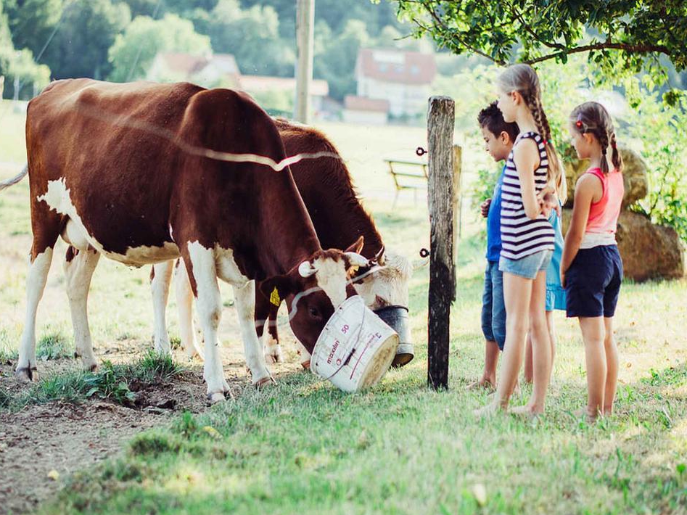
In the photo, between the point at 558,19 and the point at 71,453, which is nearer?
the point at 71,453

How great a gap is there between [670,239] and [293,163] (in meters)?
6.41

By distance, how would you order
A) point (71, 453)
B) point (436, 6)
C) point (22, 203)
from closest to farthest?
point (71, 453), point (436, 6), point (22, 203)

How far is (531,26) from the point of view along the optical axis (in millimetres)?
6560

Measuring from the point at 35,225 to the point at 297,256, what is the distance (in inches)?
103

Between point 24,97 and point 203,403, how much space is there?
52.5 feet

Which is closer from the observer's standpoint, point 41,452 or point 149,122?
point 41,452

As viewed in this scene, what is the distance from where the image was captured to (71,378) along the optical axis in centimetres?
589

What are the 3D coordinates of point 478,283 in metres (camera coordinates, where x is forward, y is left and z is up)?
(11.38, -1.83, -0.35)

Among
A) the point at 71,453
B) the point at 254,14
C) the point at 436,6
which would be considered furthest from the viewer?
the point at 254,14

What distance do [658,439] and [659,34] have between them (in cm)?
322

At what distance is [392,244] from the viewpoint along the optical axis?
14501 mm

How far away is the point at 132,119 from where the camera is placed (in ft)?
20.9

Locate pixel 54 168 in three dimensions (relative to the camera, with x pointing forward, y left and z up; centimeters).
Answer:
(678, 233, 72)

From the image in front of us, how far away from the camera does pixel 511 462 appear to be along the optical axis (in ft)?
12.8

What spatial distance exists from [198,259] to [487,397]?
7.11 feet

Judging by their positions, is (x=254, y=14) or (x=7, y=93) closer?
(x=7, y=93)

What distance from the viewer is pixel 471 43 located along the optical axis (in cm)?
702

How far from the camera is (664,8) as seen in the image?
625cm

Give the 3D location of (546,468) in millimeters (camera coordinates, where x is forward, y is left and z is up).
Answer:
(3843, -932, -967)

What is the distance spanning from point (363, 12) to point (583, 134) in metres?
40.2

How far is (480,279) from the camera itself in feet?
38.2

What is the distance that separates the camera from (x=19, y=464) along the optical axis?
4271mm
